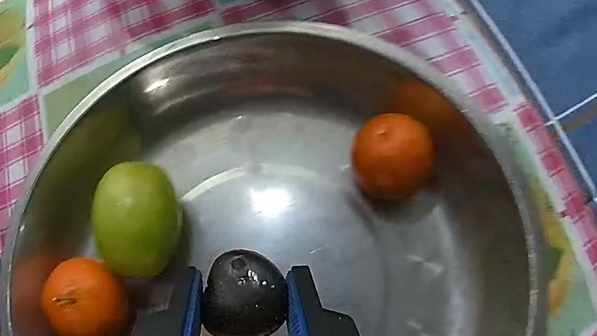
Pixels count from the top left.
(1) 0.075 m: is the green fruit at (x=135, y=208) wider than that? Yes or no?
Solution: no
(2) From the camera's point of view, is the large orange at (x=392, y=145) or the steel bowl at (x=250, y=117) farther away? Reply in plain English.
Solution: The steel bowl.
